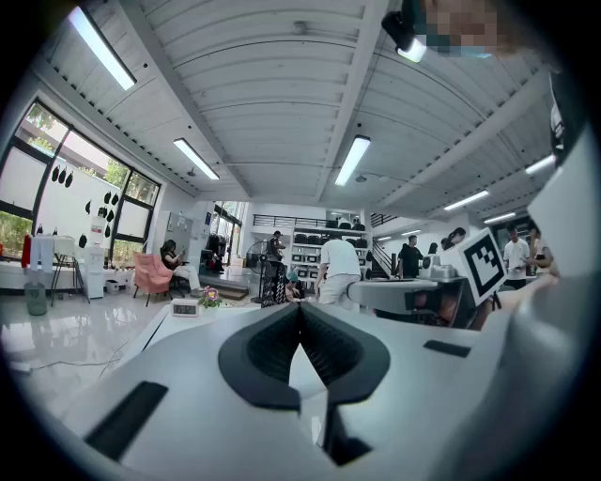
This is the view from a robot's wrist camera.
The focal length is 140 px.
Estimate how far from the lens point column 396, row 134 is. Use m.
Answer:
1.529 m
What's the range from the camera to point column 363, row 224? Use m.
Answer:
3.736 m
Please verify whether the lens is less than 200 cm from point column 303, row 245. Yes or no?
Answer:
no
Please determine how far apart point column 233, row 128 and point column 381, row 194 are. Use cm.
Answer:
367.1 cm
